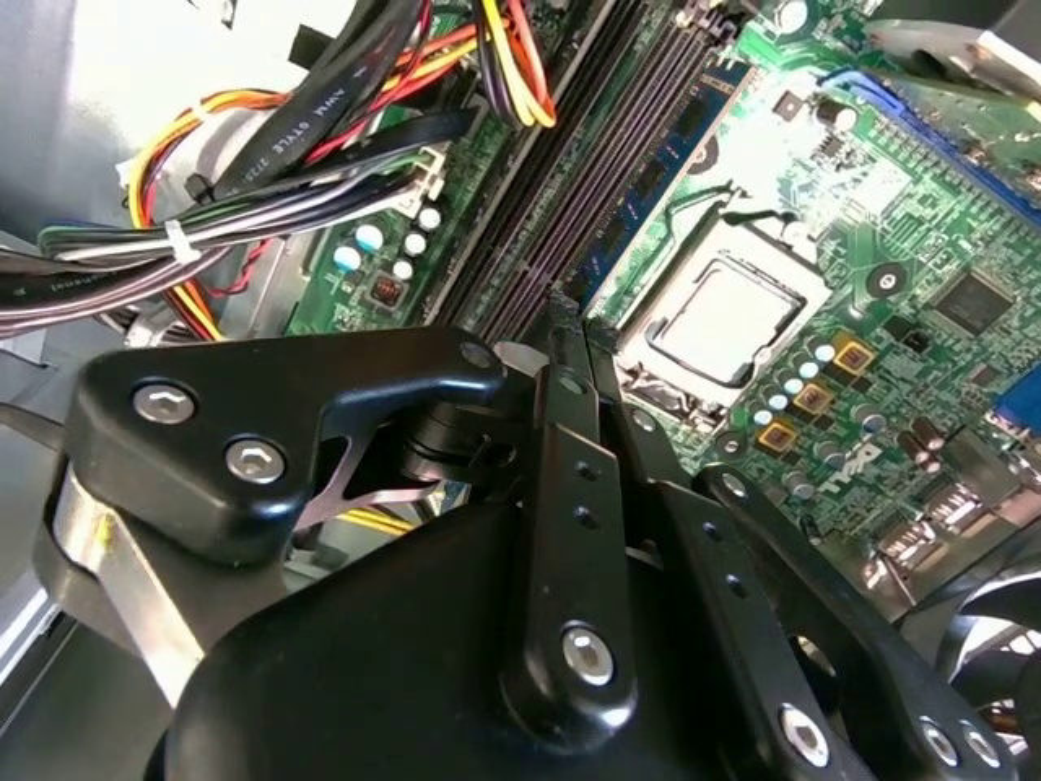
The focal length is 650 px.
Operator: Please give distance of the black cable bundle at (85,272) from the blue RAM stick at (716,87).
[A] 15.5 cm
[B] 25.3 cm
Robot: [A]
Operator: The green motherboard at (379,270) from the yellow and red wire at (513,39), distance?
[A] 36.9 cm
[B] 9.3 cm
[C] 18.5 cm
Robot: [B]
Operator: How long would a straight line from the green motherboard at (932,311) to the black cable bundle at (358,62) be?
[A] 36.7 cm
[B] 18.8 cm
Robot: [B]
